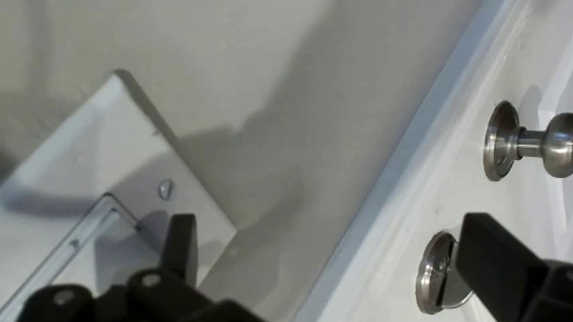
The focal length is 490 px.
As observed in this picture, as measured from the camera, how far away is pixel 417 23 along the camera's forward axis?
0.293m

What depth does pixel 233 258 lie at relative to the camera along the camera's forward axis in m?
0.197

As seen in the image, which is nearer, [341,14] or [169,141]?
[169,141]

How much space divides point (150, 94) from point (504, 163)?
0.357m

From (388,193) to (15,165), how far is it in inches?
7.67

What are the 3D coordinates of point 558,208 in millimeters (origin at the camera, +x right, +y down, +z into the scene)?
(339, 61, 647)

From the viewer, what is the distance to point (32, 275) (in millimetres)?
129

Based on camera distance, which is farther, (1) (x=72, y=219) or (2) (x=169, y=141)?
(2) (x=169, y=141)

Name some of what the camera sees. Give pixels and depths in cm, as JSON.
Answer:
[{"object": "light-switch plate", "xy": [10, 233], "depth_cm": 12.5}]

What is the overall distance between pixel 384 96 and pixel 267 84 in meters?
0.095

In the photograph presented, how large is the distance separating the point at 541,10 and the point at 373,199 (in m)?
0.323

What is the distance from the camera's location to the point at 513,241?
143 millimetres

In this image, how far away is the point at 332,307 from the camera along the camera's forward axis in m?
0.239

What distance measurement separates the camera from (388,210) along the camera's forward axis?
10.64 inches

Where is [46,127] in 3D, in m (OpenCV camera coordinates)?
(-0.069, -0.010, 0.135)

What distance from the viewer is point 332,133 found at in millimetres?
242

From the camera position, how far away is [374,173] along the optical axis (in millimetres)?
276

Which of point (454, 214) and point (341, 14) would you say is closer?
point (341, 14)
